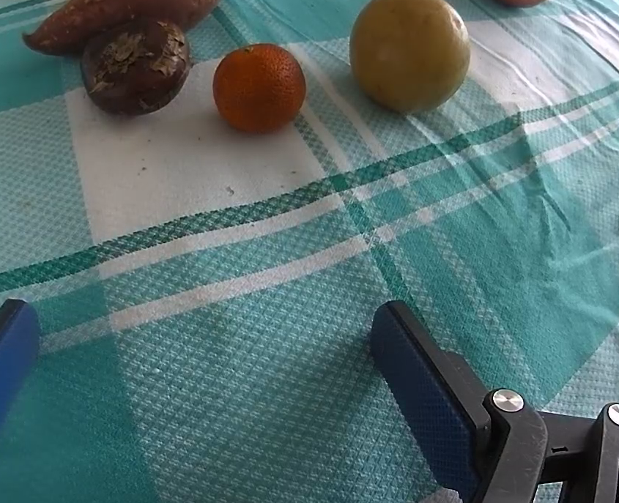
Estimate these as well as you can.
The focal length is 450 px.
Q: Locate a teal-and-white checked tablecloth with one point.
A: <244, 430>
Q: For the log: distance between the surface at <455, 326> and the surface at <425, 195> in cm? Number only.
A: 4.8
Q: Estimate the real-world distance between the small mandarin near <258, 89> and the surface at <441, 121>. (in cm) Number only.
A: 8.2
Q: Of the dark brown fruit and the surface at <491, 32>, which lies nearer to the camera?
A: dark brown fruit
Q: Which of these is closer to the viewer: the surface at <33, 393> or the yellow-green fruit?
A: surface at <33, 393>
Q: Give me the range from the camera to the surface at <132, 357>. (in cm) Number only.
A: 10.8
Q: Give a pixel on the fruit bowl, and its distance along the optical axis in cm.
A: Not in this picture.
